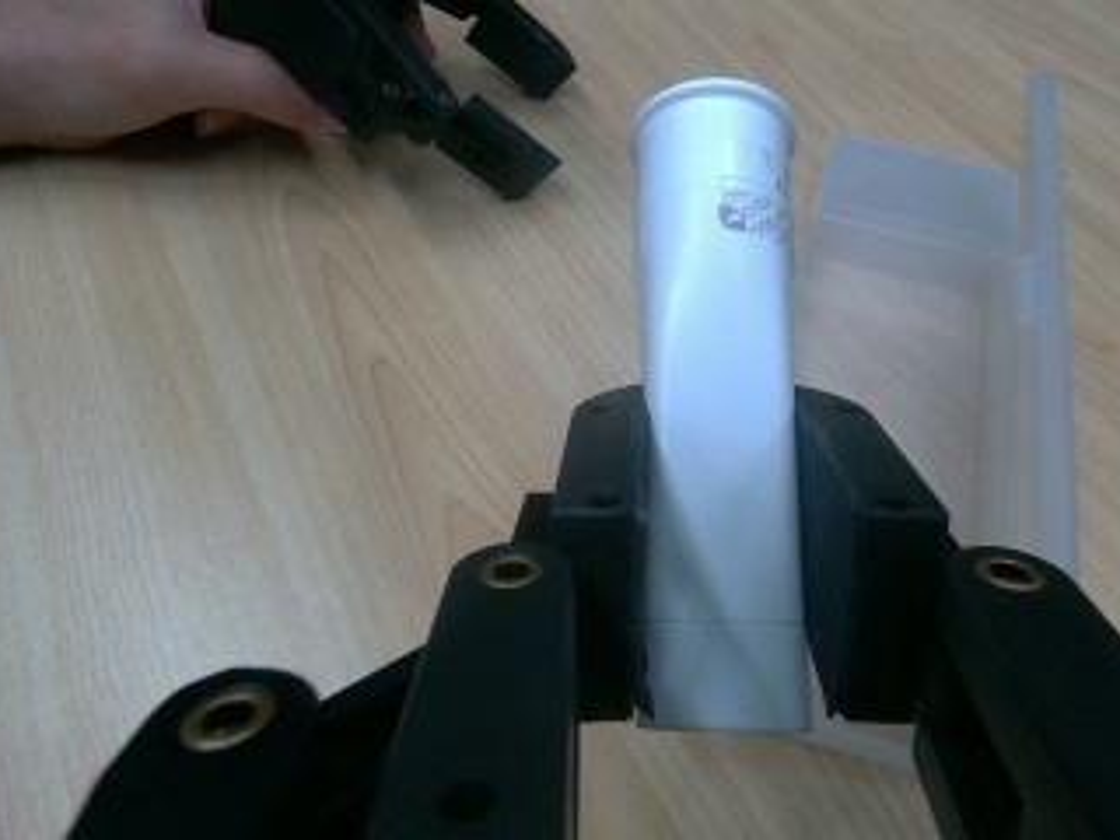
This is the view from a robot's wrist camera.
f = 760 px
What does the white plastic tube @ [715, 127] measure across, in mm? 19 mm
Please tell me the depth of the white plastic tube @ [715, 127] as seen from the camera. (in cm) 12.3 cm
